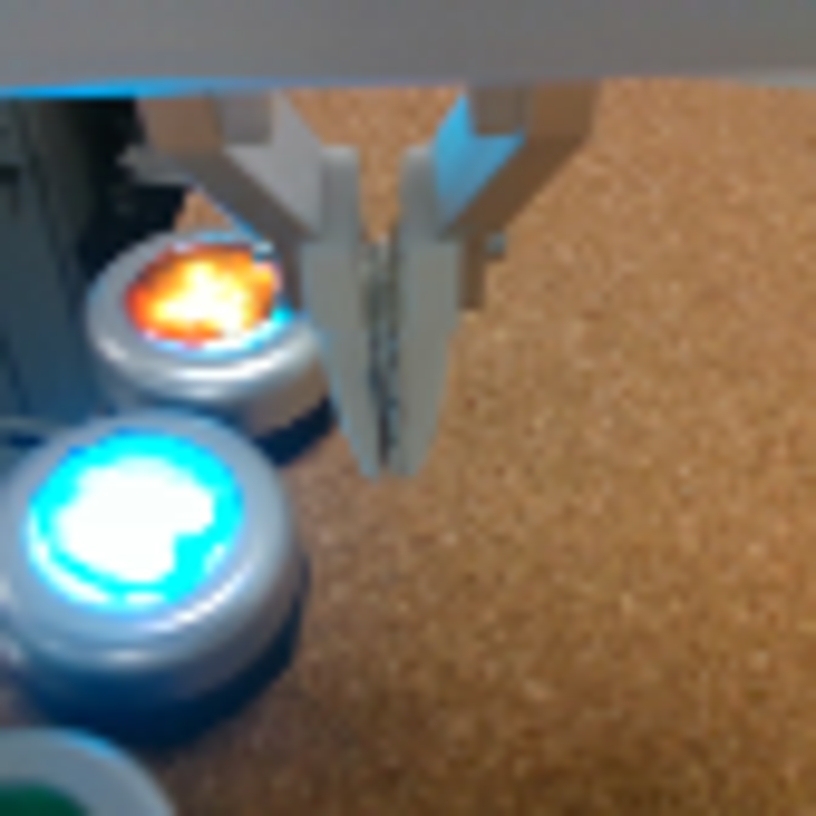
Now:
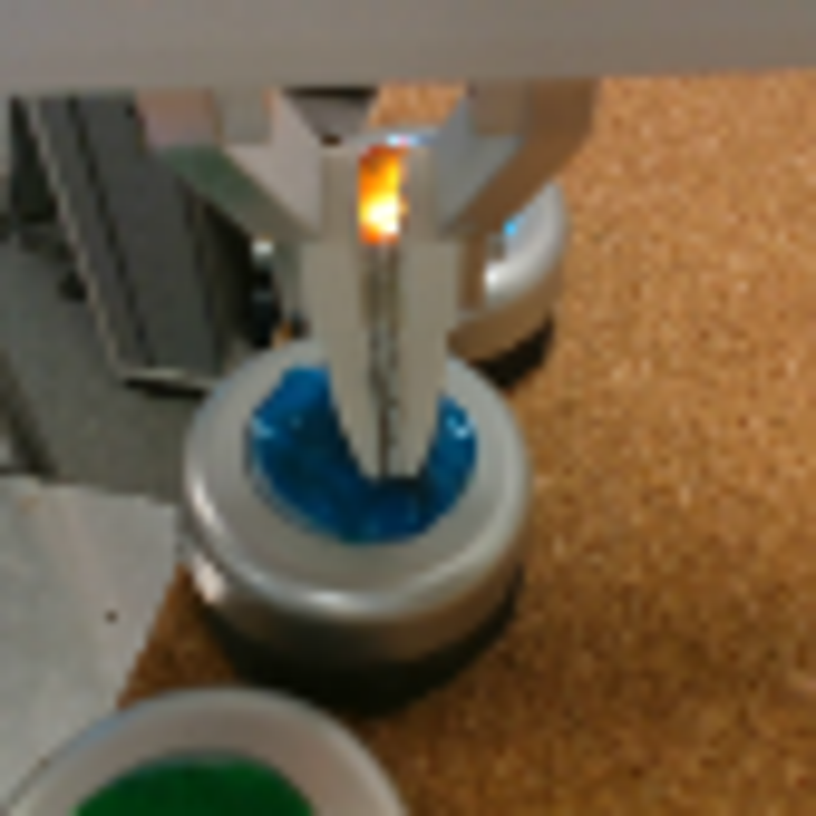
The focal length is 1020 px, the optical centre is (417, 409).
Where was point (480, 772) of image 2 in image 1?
[261, 788]
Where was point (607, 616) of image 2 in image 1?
[376, 647]
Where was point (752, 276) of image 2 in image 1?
[516, 350]
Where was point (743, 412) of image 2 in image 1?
[500, 466]
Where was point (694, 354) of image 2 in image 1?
[461, 419]
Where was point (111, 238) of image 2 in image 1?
out of view
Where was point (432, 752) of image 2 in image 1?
[219, 775]
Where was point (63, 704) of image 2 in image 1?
out of view
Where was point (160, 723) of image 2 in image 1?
out of view
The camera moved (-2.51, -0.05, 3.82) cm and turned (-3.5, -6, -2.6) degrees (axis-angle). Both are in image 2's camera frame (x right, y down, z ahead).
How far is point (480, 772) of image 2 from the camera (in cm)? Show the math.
In image 1: (261, 788)
Lens distortion: small
Corrected for the turn = (261, 788) rotated by (3.5, 6, 2.6) degrees = (356, 710)
Disparity in x = 356 − 480 = -124 px
Pixels from centre = 356 − 417 = -61 px
Depth = (focal length × move right − pixels from centre × move ahead) / disparity = (1020 × (-2.51) − (-61) × 3.82) / (-124) = (-2560.2 − (-233.02)) / (-124) = -2327.18 / (-124) = 18.8 cm
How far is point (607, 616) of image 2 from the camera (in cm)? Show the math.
In image 1: (376, 647)
Lens distortion: small
Corrected for the turn = (376, 647) rotated by (3.5, 6, 2.6) degrees = (474, 583)
Disparity in x = 474 − 607 = -133 px
Pixels from centre = 474 − 417 = 57 px
Depth = (focal length × move right − pixels from centre × move ahead) / disparity = (1020 × (-2.51) − 57 × 3.82) / (-133) = (-2560.2 − 217.74) / (-133) = -2777.94 / (-133) = 20.9 cm
